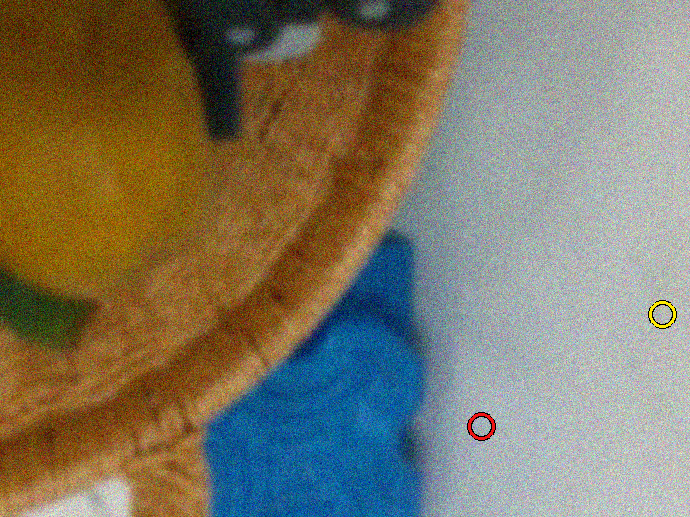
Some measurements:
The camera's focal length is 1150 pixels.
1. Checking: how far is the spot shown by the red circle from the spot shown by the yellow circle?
around 11.8 centimetres
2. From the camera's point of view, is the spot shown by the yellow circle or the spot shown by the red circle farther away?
the spot shown by the red circle
